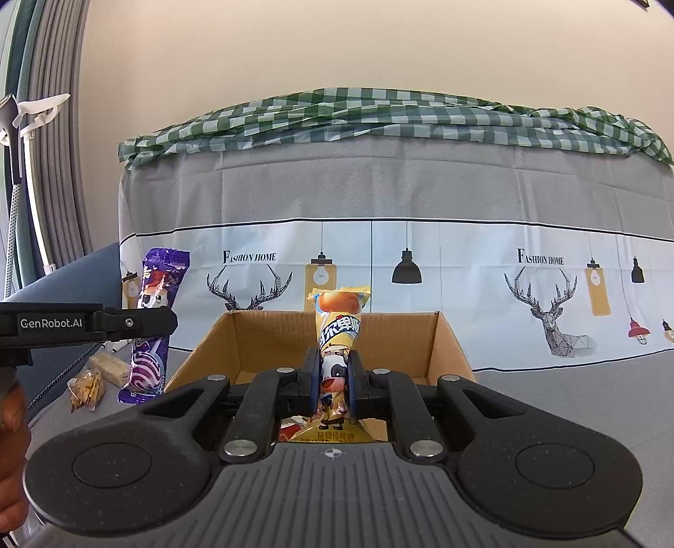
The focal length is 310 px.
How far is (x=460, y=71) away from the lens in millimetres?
646

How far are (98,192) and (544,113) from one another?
1.39 m

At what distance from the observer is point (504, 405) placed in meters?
0.07

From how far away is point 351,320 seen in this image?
0.499 ft

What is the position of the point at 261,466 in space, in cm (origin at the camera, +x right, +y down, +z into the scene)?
(-1.4, 3.5, 5.1)

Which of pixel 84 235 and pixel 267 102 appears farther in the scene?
pixel 84 235

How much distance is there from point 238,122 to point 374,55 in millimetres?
407

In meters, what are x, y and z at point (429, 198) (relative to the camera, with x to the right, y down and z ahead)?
(0.191, -0.169, 0.594)

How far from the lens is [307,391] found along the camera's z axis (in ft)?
0.30

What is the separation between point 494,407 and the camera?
7.1 cm

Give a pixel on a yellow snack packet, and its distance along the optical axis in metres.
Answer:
(339, 325), 0.147 metres

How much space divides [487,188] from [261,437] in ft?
2.16

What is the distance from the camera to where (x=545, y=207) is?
1.840 ft

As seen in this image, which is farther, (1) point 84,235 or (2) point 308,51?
(1) point 84,235

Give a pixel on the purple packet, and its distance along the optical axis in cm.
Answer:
(149,366), 17.6 cm

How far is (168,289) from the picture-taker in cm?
20.2

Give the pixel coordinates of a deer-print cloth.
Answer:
[379,253]

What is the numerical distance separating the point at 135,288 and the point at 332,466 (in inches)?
27.12

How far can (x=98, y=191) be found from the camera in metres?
0.85

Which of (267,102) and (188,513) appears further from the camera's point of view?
(267,102)

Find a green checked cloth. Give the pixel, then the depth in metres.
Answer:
[379,114], 0.579 metres
